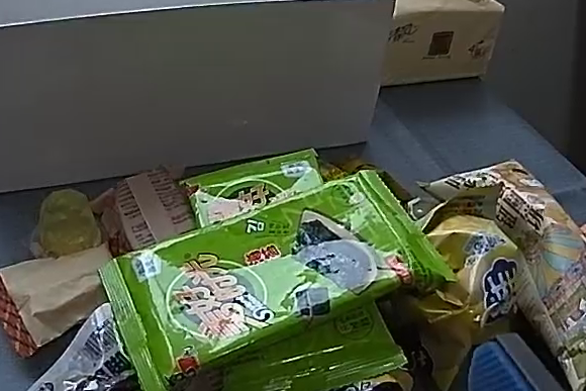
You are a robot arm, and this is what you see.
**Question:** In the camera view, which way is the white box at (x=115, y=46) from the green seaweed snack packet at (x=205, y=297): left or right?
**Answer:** Left

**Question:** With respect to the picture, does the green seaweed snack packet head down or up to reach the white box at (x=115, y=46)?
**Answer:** Up

